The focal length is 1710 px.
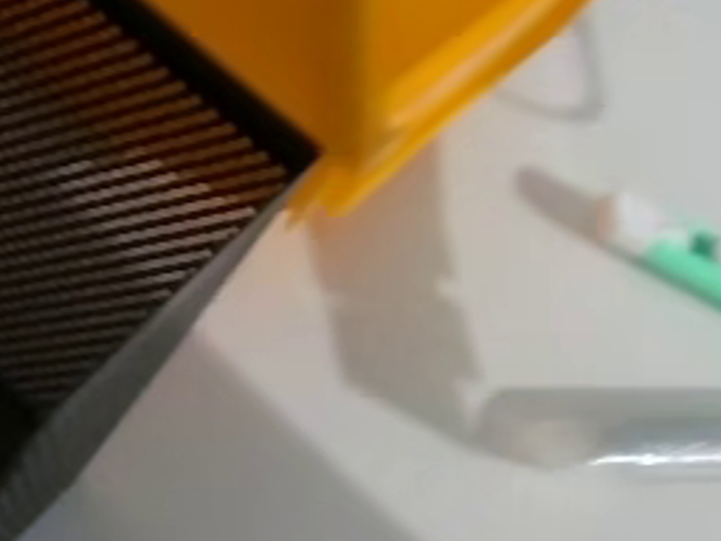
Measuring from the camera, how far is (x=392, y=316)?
391 millimetres

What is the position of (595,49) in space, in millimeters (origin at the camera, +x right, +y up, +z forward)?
(64, 61, 483)

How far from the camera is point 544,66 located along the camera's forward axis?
46.8 centimetres

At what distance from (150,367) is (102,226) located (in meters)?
0.026

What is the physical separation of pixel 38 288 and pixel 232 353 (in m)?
0.070

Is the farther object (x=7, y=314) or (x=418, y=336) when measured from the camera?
(x=418, y=336)

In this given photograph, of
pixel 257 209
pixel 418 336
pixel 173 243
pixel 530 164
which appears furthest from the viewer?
pixel 530 164

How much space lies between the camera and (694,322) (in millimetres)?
435

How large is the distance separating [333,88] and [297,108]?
0.47 inches

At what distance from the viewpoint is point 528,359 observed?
40.2 centimetres

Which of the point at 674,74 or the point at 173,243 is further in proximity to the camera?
the point at 674,74

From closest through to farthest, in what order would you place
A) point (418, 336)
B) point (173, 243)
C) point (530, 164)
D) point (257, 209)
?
point (257, 209) → point (173, 243) → point (418, 336) → point (530, 164)

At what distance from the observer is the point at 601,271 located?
16.97 inches

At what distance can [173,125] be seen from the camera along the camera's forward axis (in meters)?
0.264

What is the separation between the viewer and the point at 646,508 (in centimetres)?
39.3

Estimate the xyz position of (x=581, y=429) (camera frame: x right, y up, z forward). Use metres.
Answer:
(0.048, -0.035, 0.393)

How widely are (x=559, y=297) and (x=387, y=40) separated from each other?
0.256ft

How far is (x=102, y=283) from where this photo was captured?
29.2 cm

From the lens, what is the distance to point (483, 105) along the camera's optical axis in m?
0.447

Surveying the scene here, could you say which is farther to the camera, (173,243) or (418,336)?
(418,336)

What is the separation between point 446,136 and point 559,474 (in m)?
0.094

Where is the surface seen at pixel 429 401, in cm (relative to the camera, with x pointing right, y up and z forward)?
(1.5, -2.8, 38.1)

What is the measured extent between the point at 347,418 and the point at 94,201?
10.5 cm
